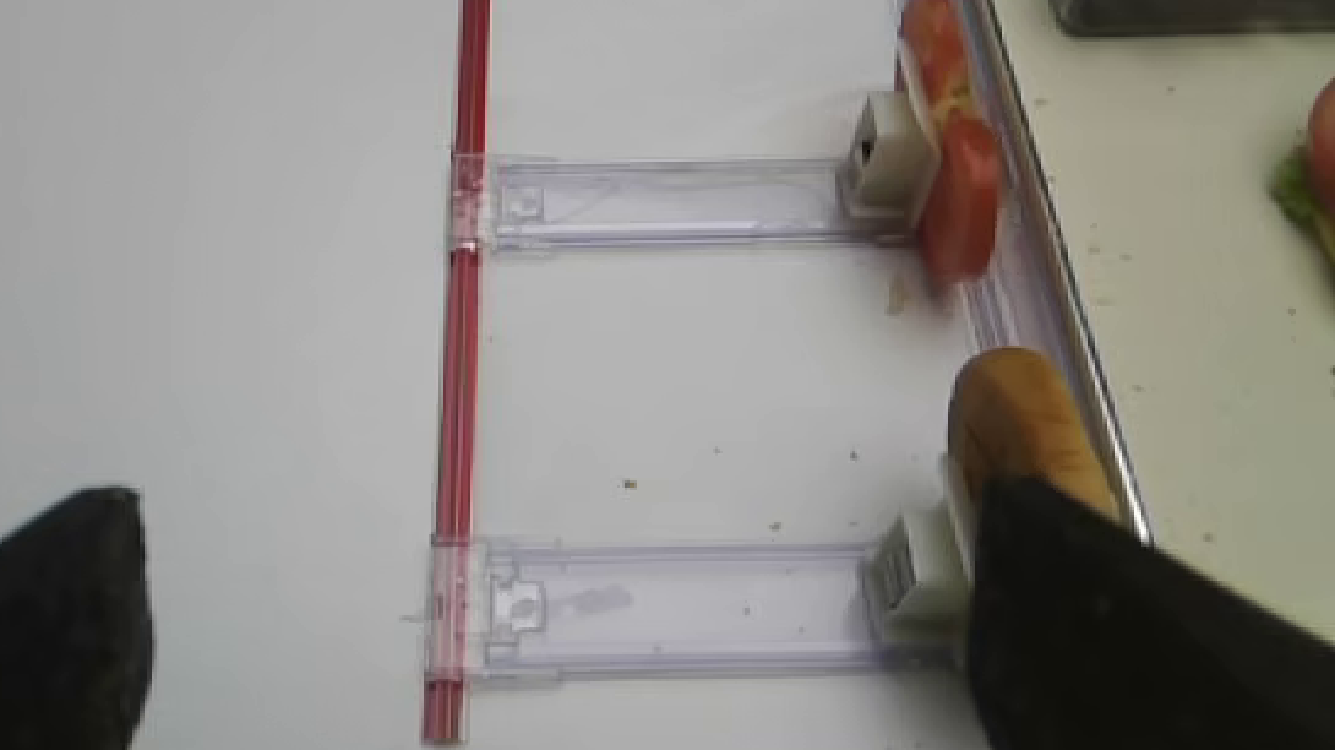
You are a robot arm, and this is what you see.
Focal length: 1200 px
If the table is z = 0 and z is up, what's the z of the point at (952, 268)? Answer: Roughly 3.0 cm.
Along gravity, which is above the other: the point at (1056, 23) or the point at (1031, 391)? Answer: The point at (1031, 391).
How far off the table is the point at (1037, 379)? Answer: Roughly 8.5 cm.
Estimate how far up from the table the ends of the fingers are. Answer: Roughly 20.7 cm.
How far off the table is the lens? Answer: Roughly 32.4 cm.
